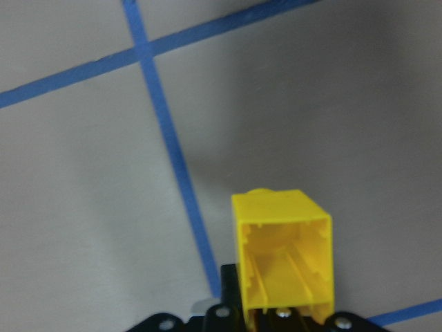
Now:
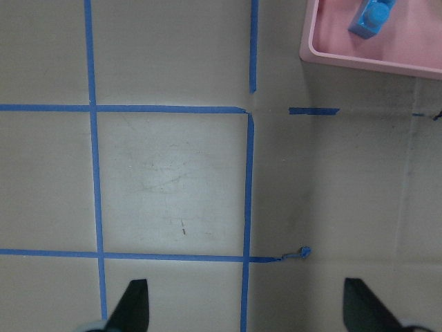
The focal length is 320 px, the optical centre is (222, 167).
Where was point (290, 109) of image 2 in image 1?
out of view
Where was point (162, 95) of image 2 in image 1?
out of view
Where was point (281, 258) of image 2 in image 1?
out of view
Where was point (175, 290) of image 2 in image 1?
out of view
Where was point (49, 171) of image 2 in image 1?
out of view
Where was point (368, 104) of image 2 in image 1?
out of view
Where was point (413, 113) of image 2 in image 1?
out of view
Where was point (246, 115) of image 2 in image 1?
out of view
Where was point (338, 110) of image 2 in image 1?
out of view
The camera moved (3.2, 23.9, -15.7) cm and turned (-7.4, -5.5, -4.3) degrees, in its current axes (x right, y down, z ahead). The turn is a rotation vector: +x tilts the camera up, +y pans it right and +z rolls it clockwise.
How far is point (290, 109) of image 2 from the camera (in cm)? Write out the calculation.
Match in image 1: out of view, so can't triangulate
Depth by eye ~ 47.6 cm
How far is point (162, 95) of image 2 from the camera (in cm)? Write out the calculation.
Match in image 1: out of view, so can't triangulate
Depth by eye ~ 47.8 cm
